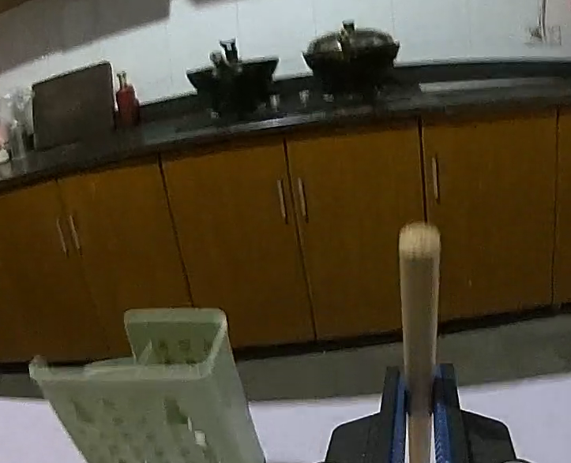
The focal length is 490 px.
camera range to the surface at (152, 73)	1.902 m
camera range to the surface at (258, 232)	1.464 m
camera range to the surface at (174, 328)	0.316 m
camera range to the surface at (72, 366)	1.731 m
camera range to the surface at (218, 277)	1.530 m
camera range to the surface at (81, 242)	1.535 m
